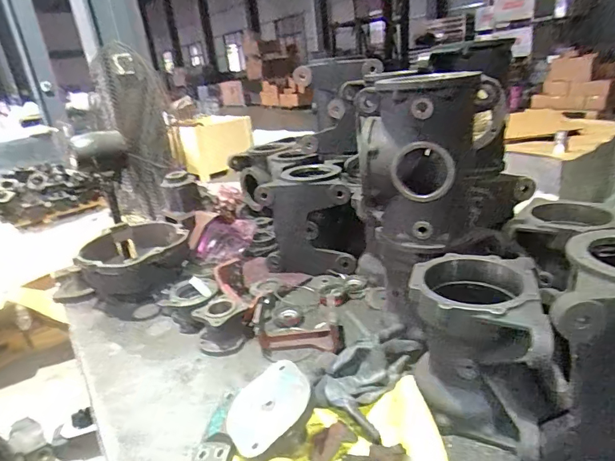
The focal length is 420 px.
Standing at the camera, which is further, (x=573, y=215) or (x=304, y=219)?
(x=304, y=219)

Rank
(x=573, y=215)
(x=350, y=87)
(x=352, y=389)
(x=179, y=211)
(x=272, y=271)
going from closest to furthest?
(x=352, y=389), (x=573, y=215), (x=350, y=87), (x=272, y=271), (x=179, y=211)

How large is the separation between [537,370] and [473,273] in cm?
18.5

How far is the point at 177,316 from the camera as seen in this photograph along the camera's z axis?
102.0cm

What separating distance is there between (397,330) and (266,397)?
0.940 feet

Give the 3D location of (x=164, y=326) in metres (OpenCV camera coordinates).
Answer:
(-0.340, 0.228, 1.001)

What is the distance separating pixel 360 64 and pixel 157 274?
768 mm

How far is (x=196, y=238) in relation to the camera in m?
1.227

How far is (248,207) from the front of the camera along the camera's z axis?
167.7 cm

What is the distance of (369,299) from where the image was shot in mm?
1004

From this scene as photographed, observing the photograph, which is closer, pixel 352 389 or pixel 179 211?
pixel 352 389

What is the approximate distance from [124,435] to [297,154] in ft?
2.978

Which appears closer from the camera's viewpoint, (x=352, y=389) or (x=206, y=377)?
(x=352, y=389)

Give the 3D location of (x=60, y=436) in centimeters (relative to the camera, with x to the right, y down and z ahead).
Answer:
(-86.1, 71.9, 147.3)

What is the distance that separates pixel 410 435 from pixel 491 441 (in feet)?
0.370

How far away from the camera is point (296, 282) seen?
1.120 metres

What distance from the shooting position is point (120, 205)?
1.592 metres

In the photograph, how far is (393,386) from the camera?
26.45 inches

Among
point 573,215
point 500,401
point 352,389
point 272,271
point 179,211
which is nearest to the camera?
point 500,401

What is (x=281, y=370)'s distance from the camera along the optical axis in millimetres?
686

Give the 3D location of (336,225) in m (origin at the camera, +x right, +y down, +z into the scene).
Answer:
(0.074, -0.012, 1.078)

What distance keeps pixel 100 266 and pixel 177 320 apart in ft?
0.758

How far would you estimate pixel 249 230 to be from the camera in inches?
51.15
